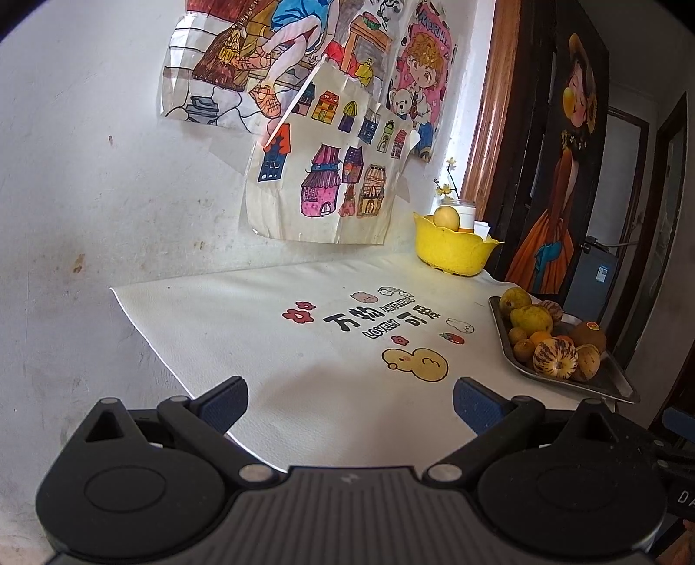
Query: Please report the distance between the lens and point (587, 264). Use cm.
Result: 158 centimetres.
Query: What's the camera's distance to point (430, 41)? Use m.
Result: 0.51 metres.
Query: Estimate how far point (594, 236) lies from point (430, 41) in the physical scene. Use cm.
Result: 218 centimetres.
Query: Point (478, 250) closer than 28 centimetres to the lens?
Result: No.
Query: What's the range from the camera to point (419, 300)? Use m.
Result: 0.47 metres.
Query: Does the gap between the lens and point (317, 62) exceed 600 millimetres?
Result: No.
